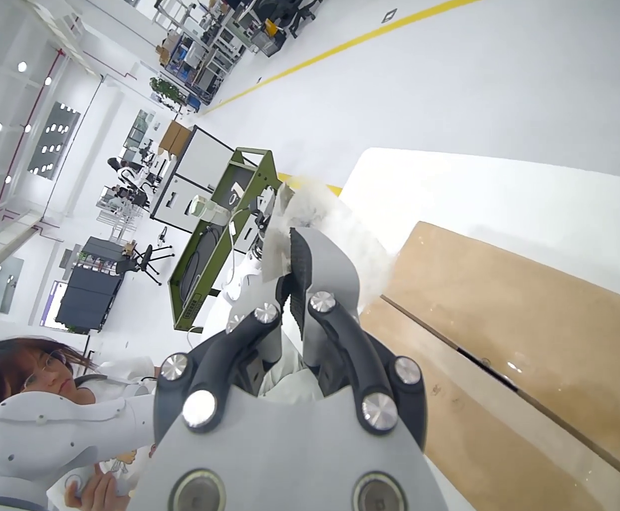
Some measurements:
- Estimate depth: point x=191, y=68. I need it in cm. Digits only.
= 472.5
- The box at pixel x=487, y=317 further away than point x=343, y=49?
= No
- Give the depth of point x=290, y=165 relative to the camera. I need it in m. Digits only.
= 2.184
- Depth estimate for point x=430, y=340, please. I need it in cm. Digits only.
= 28.9
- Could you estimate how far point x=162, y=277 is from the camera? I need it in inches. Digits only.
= 141.6
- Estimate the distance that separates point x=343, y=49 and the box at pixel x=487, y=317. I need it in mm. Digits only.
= 2865
